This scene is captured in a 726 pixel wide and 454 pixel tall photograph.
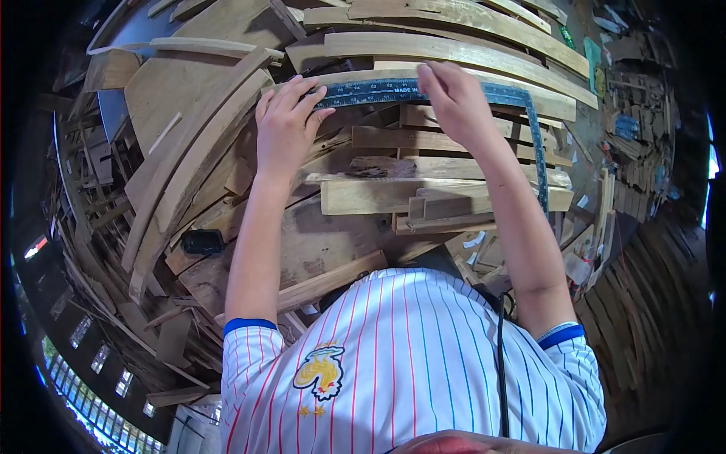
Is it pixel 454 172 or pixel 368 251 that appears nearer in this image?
pixel 454 172

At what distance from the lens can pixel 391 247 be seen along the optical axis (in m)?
0.494

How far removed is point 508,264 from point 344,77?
377mm

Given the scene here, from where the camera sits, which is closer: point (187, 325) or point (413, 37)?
point (413, 37)

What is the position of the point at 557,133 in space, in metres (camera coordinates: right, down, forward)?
(1.460, -0.755, 1.250)

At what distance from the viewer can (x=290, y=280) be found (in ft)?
1.607

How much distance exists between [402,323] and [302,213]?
281mm

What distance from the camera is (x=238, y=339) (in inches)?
10.09

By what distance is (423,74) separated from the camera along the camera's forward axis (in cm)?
23.3

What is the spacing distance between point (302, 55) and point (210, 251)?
43.2 centimetres

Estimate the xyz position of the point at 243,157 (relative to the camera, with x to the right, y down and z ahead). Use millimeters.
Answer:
(-231, -135, 369)

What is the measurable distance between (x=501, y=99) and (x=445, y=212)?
241 mm

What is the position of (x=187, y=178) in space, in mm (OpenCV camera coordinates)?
(-342, -98, 331)

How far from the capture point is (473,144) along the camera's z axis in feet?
0.775

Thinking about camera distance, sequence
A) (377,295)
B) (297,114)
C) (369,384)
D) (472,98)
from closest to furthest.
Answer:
(369,384) < (472,98) < (297,114) < (377,295)

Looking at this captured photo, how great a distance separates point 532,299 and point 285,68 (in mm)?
559

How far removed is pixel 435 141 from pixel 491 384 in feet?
1.186

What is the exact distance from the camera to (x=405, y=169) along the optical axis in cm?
37.6

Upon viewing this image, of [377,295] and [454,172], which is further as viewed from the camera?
[454,172]

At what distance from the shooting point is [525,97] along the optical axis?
32.9 cm

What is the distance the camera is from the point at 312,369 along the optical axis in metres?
0.208

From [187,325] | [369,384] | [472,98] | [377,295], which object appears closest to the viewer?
[369,384]

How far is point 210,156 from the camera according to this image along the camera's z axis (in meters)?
0.330
